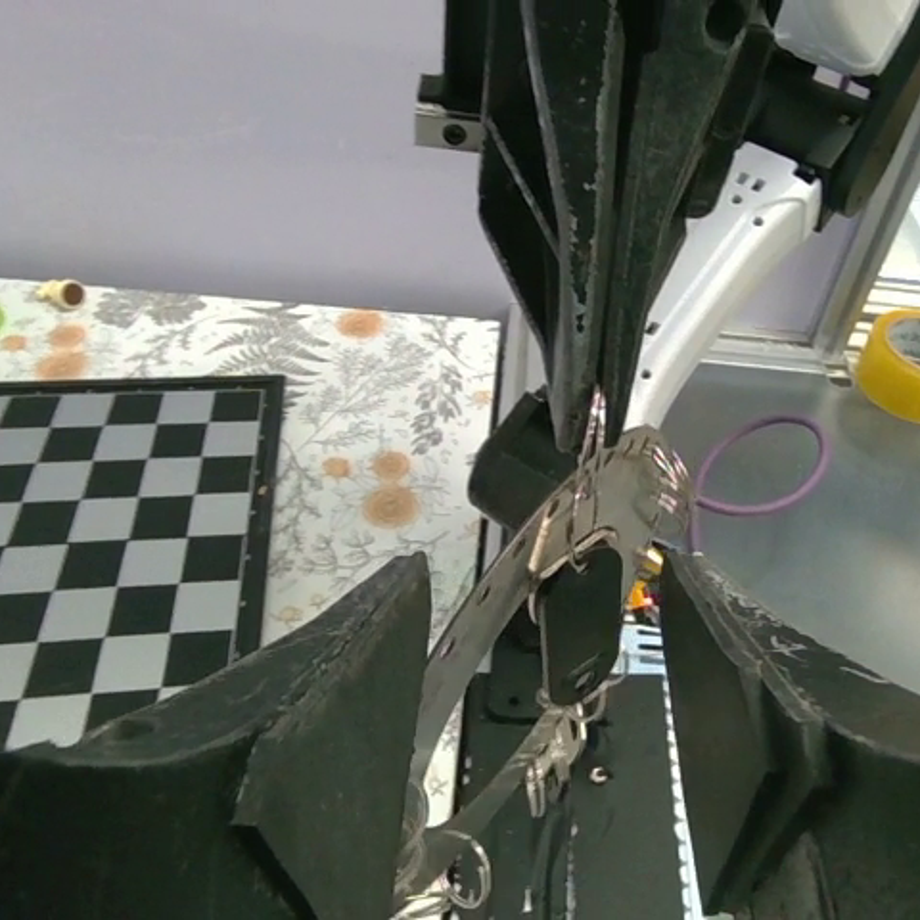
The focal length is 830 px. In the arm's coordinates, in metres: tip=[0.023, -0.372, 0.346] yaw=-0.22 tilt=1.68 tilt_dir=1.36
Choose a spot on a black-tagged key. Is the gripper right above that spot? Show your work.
Black-tagged key: at (581, 621)
Where the gripper would land: below the image
Gap right in the image: about 0.011 m
Gap up in the image: about 0.015 m
Image right, in the arm's axes = (cos(yaw), sin(yaw)) = (cos(-0.22), sin(-0.22)) = (0.976, -0.218)
Image up, in the arm's axes = (-sin(yaw), cos(yaw)) = (0.218, 0.976)
Move = gap right * image right + gap up * image up = 0.011 * (0.976, -0.218) + 0.015 * (0.218, 0.976) = (0.014, 0.012) m
Target = tip + move = (0.023, -0.372) + (0.014, 0.012) = (0.037, -0.360) m
Distance to move = sqrt(0.014^2 + 0.012^2) = 0.018 m
Lined up (within 0.02 m)? 0.018 < 0.02, so yes
